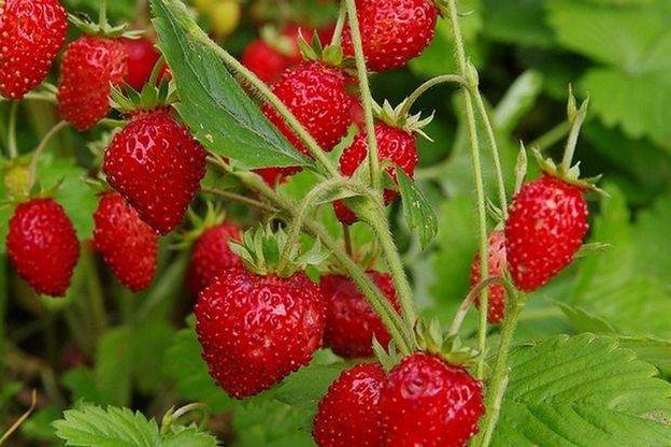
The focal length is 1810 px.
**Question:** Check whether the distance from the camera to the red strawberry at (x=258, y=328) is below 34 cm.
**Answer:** yes

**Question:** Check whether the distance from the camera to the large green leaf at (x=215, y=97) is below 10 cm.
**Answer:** no

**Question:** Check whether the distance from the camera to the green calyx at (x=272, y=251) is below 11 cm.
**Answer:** no

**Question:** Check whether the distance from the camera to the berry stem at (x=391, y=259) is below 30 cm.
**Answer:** yes

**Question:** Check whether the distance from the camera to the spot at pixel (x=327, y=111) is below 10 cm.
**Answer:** no

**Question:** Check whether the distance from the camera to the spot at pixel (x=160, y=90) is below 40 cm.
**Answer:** yes

